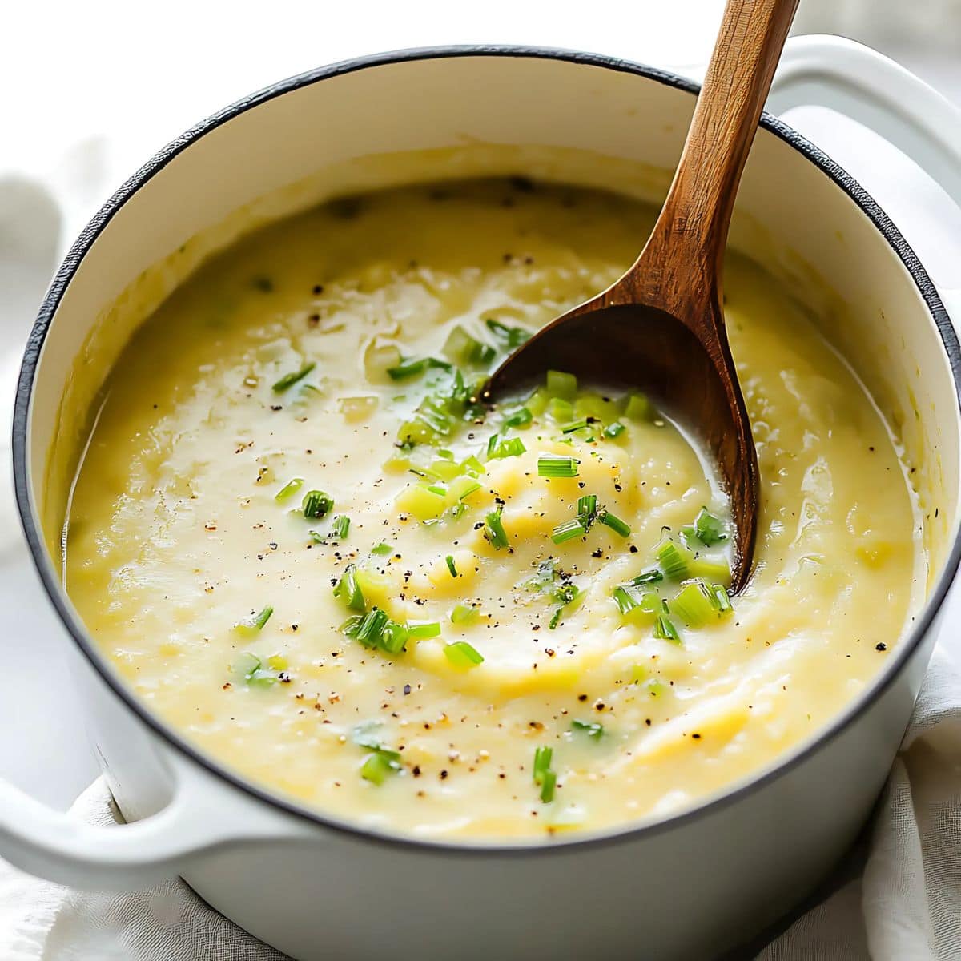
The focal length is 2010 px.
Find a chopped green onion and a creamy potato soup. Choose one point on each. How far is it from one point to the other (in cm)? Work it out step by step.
Chopped green onion: at (544, 774), depth: about 46.3 cm
Creamy potato soup: at (474, 524), depth: about 51.5 cm
Gap in the image plane: about 5.8 cm
Depth gap = 51.5 - 46.3 = 5.2 cm
Straight-line distance = sqrt(gap in the image plane^2 + depth gap^2) = sqrt(5.8^2 + 5.2^2) = 7.8 cm
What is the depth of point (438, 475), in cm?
52.9
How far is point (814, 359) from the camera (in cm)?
57.1
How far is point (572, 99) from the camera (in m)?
0.591
